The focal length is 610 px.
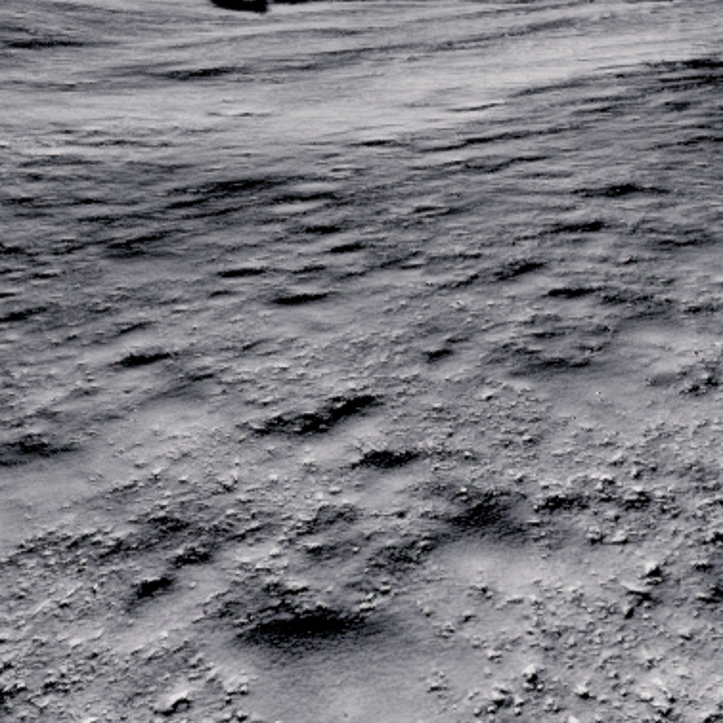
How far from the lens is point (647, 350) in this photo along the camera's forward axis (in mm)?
6902

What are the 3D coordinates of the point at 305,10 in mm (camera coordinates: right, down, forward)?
(-5605, -37771, 72934)

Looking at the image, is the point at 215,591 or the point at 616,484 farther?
the point at 616,484

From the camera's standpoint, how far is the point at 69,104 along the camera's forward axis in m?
26.8

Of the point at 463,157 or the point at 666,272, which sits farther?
the point at 463,157

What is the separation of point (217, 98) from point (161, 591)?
990 inches

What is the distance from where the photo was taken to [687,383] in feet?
20.5

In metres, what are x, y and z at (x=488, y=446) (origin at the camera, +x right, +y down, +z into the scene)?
(1.26, 0.84, 5.84)

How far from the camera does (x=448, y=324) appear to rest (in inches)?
319

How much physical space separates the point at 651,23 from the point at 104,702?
42.3 meters

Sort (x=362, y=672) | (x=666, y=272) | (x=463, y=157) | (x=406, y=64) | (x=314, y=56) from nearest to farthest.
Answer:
1. (x=362, y=672)
2. (x=666, y=272)
3. (x=463, y=157)
4. (x=406, y=64)
5. (x=314, y=56)

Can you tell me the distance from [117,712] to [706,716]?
149 inches

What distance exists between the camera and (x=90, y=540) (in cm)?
555

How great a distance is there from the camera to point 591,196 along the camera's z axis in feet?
38.6

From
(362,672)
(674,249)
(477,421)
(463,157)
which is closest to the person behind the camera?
(362,672)

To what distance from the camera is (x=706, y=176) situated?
12152 mm

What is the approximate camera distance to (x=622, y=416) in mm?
5942

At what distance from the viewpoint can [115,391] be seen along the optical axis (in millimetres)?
7794

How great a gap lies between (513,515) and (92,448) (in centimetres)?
451

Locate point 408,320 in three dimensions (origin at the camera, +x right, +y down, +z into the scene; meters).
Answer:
(0.66, -0.52, 8.34)

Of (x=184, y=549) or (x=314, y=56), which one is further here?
(x=314, y=56)

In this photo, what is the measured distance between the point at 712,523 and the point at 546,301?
4.28 metres

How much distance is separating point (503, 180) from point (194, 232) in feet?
21.1
